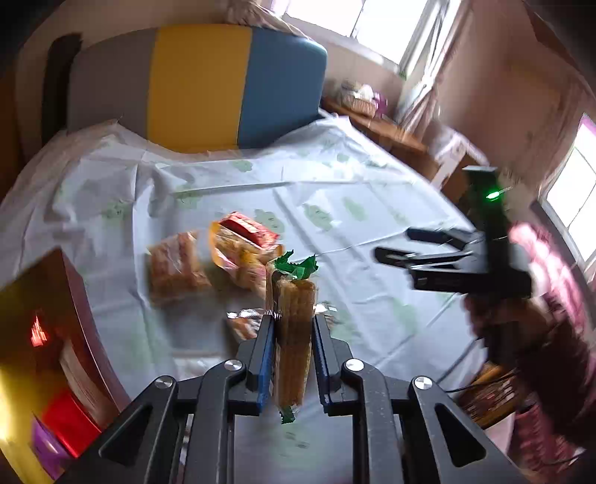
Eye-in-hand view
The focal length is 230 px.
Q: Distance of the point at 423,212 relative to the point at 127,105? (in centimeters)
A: Estimated: 104.1 cm.
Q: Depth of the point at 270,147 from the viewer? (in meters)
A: Roughly 0.856 m from the viewpoint.
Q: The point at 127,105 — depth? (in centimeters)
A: About 52.7 cm.
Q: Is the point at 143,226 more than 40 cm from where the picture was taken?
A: No.
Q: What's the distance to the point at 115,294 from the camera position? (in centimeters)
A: That's 19.6 cm.
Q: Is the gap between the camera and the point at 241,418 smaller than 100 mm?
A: No.
